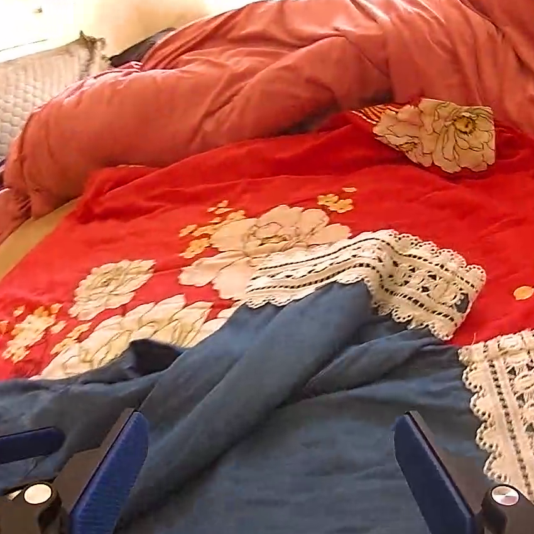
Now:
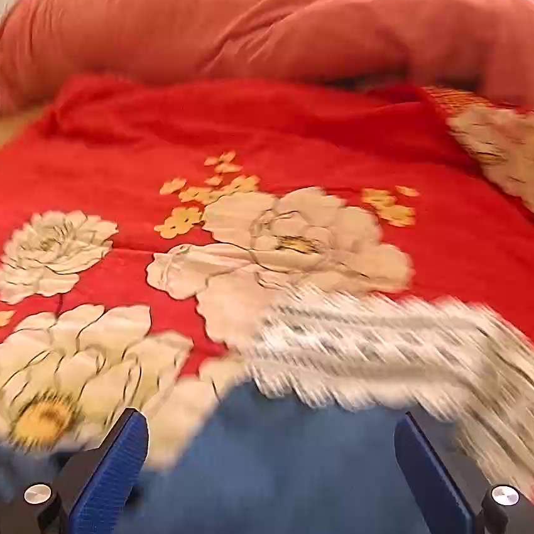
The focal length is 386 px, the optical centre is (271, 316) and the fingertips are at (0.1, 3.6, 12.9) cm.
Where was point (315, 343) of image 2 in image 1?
[282, 277]
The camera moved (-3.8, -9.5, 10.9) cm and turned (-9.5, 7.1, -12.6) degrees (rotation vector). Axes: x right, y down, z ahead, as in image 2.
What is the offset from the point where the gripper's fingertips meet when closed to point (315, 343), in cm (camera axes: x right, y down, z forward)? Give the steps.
In image 1: (282, 277)
Lens distortion: small
Without the rotation = (282, 277) rotated by (9.5, -7.1, 12.6) degrees = (250, 209)
Disparity in y = 209 - 343 = -134 px
Pixels from centre = 209 - 316 = -107 px
Depth = (focal length * move down - pixels from centre * move ahead) / disparity = (386 * (-9.5) - (-107) * 10.9) / (-134) = (-3667 - (-1166.3)) / (-134) = -2500.7 / (-134) = 18.7 cm
Right of the camera = (x - centre x) * depth / focal length = (315 - 271) * 18.7 / 386 = 2.1 cm
Down from the camera = (y - centre y) * depth / focal length = (343 - 316) * 18.7 / 386 = 1.3 cm
Offset = (right, down, depth) - fingertips = (2.1, 1.3, 18.7) - (0.1, 3.6, 12.9) = (2.0, -2.3, 5.8) cm
Between the fingers? no
